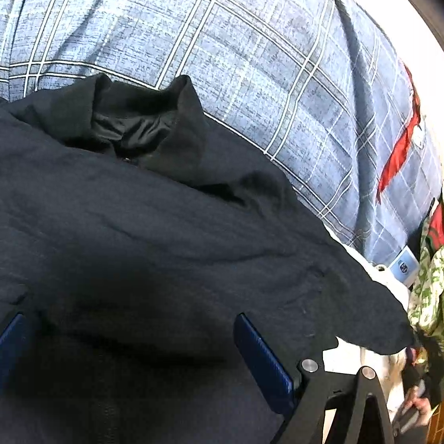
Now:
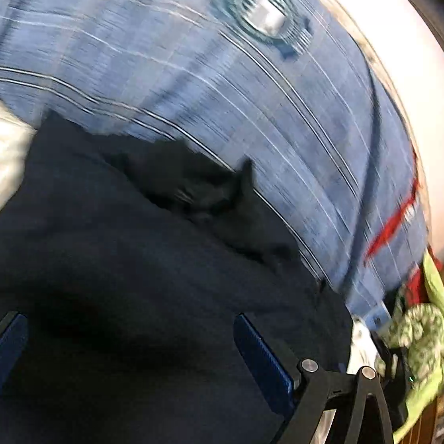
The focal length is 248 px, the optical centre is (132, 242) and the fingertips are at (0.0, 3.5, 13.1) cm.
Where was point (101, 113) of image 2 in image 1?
[15, 78]
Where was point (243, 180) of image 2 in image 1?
[179, 98]
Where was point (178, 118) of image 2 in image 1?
[92, 57]
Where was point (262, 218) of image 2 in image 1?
[218, 142]
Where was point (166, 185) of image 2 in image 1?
[80, 124]
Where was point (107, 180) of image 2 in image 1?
[22, 139]
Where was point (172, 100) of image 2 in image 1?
[80, 41]
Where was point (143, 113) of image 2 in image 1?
[54, 64]
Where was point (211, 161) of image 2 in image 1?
[136, 88]
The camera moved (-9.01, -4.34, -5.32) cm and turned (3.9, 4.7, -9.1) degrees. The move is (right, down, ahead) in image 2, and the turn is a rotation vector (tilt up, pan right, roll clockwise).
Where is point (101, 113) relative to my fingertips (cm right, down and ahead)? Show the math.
In image 1: (15, 78)
Lens distortion: too large to triangulate
Estimated depth ~ 28.2 cm
Right of the camera ~ -4.0 cm
Down from the camera ~ -16.4 cm
Offset = (right, down, depth) - fingertips = (-4.0, -16.4, 28.2) - (0.0, 3.5, 13.1) = (-4.0, -19.9, 15.1) cm
Would the fingertips close on that exact spot? no
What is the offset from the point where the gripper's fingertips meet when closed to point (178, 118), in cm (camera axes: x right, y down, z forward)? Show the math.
In image 1: (92, 57)
Lens distortion: too large to triangulate
Estimated depth ~ 28.4 cm
Right of the camera ~ 5.8 cm
Down from the camera ~ -15.8 cm
Offset = (right, down, depth) - fingertips = (5.8, -15.8, 28.4) - (0.0, 3.5, 13.1) = (5.8, -19.3, 15.3) cm
Would the fingertips close on that exact spot? no
